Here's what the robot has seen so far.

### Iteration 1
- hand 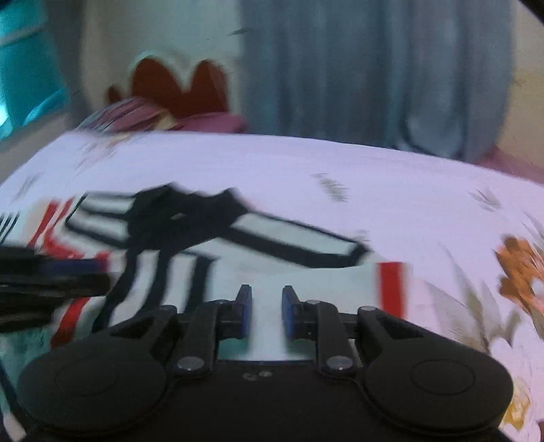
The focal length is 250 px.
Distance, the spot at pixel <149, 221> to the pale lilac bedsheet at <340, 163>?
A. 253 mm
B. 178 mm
A. 253 mm
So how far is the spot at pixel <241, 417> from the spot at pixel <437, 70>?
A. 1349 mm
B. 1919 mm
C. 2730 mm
A. 1349 mm
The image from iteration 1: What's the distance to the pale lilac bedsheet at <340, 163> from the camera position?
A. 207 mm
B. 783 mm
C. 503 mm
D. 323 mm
D. 323 mm

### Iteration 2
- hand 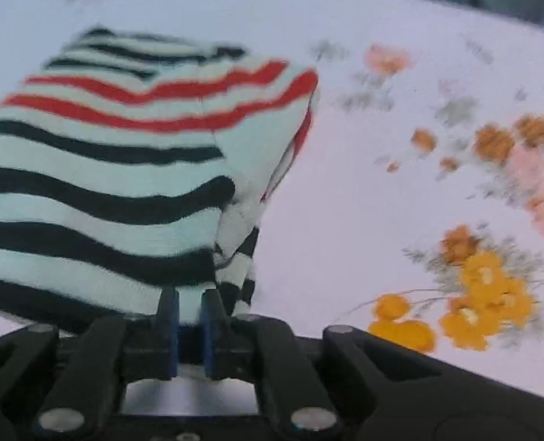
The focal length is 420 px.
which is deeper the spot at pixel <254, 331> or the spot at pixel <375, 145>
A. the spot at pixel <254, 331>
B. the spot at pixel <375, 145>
B. the spot at pixel <375, 145>
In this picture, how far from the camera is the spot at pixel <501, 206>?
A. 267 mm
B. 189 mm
A. 267 mm
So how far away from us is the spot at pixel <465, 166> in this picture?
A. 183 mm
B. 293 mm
B. 293 mm
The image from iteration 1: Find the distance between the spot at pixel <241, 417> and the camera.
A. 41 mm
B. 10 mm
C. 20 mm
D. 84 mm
A. 41 mm
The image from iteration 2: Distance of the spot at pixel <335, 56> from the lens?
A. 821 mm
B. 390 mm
B. 390 mm
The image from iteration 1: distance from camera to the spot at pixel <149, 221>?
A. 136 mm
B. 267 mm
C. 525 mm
B. 267 mm
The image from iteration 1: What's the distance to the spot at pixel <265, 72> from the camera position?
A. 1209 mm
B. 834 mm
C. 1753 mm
A. 1209 mm
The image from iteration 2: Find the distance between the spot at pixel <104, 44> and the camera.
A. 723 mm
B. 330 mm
B. 330 mm
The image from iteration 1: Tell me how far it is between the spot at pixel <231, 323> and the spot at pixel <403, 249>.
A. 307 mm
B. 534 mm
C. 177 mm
C. 177 mm
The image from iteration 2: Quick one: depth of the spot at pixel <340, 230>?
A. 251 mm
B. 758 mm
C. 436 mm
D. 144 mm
A. 251 mm
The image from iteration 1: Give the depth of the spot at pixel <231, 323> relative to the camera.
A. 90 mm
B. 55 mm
A. 90 mm
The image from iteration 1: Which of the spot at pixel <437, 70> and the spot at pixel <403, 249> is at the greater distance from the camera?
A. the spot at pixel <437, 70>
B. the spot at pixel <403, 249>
A. the spot at pixel <437, 70>
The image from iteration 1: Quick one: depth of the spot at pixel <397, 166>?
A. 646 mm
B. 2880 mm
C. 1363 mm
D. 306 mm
D. 306 mm
